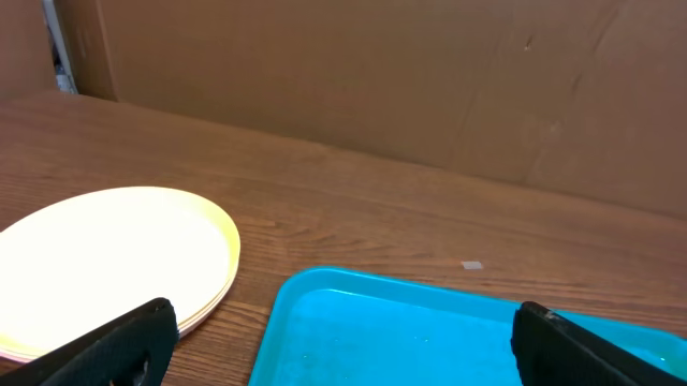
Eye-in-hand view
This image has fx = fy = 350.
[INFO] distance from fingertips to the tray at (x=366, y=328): 21.3cm
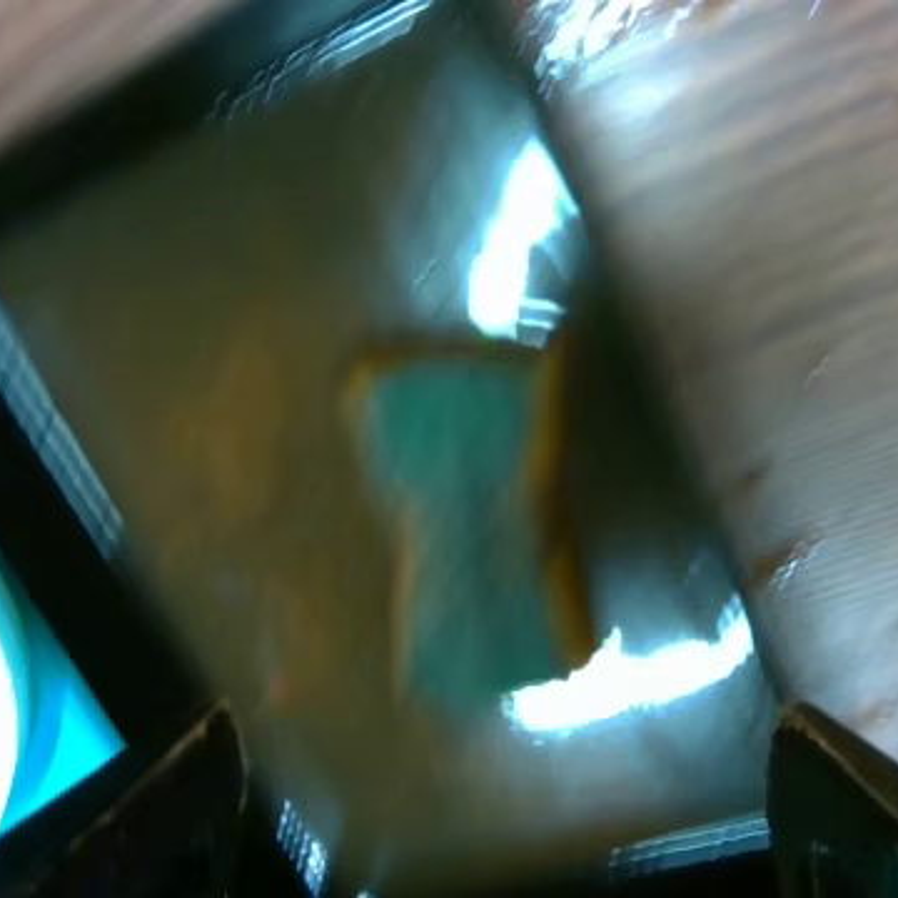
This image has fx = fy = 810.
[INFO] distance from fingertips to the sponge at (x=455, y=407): 13.5cm
